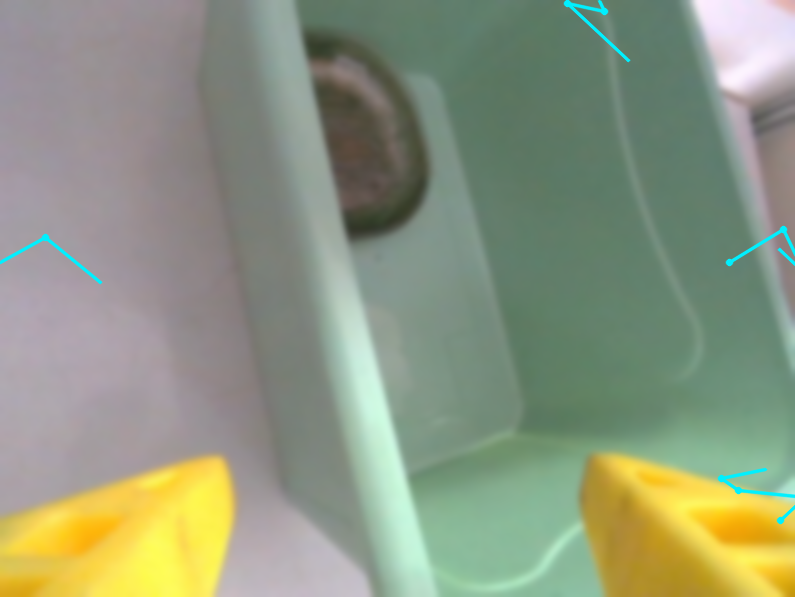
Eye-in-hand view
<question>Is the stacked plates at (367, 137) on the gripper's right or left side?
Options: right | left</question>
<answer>left</answer>
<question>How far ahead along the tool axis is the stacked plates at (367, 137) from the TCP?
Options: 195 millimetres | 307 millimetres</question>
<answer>307 millimetres</answer>
